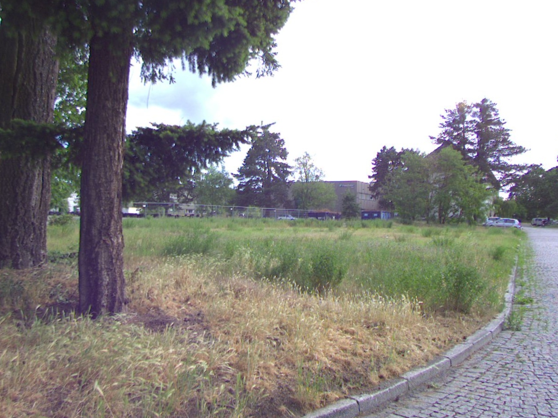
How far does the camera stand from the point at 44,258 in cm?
637

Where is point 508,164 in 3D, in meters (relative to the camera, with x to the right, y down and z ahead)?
(35.40, -6.57, 77.18)

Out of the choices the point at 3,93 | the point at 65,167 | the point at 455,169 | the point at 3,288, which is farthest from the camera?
the point at 455,169

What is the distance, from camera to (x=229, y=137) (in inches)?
212

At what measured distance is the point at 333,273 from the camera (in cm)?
895

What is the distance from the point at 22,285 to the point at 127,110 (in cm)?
226

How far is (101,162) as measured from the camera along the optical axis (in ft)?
14.4

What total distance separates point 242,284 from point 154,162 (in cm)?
239

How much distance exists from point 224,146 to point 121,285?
6.98ft

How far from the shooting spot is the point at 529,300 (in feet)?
31.2

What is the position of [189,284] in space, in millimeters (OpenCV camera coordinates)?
(-1300, 1047, 6559)

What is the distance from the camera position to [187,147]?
5.67 m

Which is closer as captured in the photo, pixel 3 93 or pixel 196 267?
pixel 3 93

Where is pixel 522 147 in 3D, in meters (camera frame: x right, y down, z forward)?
(39.47, -9.74, 81.38)

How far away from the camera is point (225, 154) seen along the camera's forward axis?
5494mm

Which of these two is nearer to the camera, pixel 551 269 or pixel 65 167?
pixel 65 167

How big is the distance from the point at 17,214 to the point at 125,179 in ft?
7.39

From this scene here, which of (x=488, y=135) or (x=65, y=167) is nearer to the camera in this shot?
(x=65, y=167)

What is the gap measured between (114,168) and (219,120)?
1.42 m

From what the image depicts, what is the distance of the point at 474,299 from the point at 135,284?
518 cm

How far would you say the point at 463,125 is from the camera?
79.1 m

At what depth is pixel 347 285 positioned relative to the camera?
898 cm

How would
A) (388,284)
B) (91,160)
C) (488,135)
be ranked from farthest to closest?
(488,135), (388,284), (91,160)
